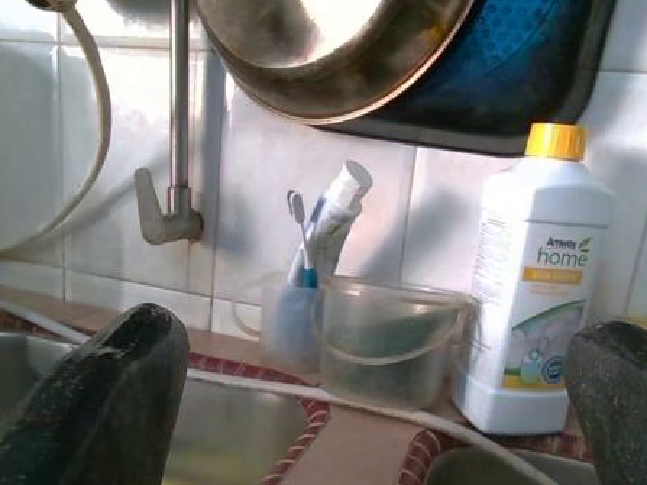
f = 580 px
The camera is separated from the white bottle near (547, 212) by 39.2 cm.
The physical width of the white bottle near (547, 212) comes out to 8.4 cm.
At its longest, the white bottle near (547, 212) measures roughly 22.7 cm.
